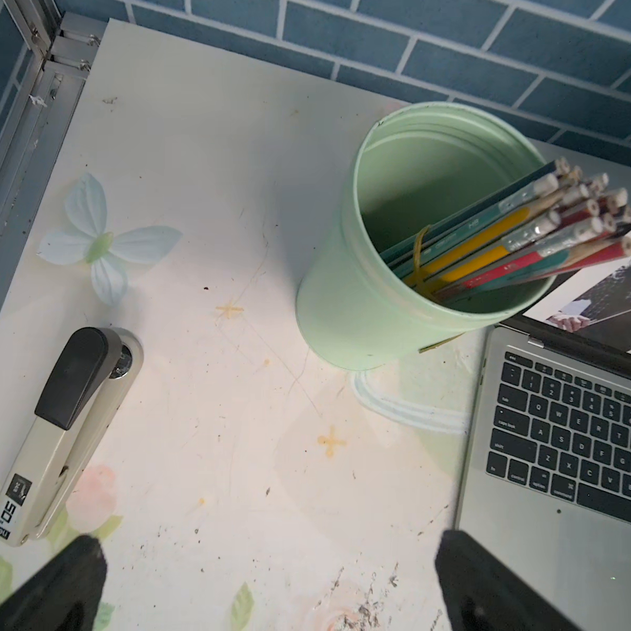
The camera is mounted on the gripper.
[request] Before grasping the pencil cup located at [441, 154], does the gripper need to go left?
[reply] No.
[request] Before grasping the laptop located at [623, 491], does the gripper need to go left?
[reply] No.
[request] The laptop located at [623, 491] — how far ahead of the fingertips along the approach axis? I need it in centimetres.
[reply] ~15.0 centimetres.
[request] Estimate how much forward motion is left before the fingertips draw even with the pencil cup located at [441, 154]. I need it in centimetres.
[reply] ~15.5 centimetres.
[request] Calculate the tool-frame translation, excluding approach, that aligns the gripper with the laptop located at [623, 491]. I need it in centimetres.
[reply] Right by 30.0 centimetres / down by 15.5 centimetres.
